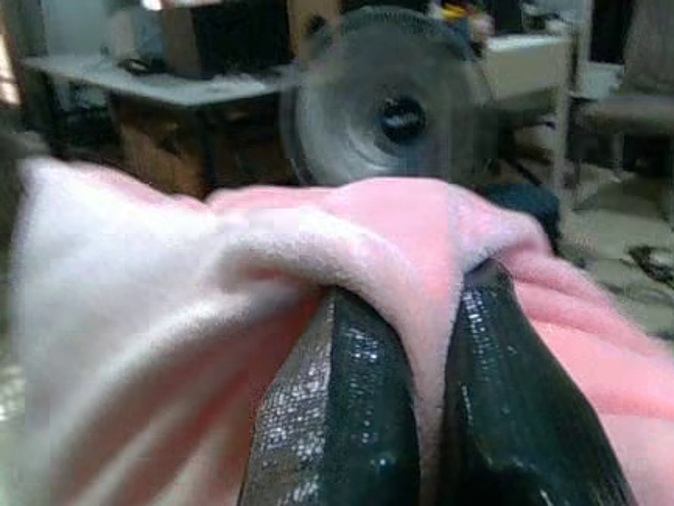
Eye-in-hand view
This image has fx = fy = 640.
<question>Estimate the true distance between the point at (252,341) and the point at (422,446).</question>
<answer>36 mm.</answer>
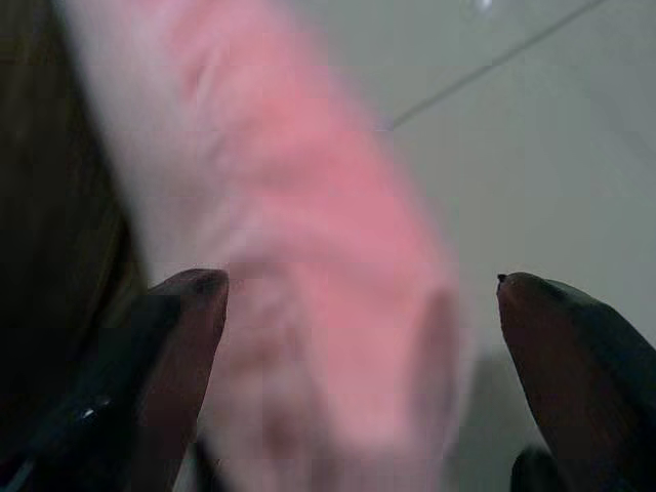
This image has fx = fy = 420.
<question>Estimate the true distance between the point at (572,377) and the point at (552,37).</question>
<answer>650 mm.</answer>
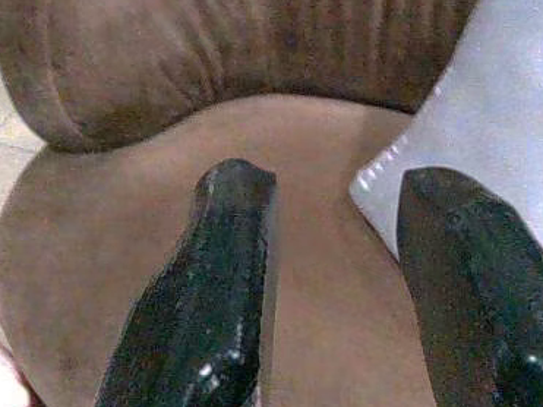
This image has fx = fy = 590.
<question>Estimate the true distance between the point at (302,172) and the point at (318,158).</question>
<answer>31 mm.</answer>
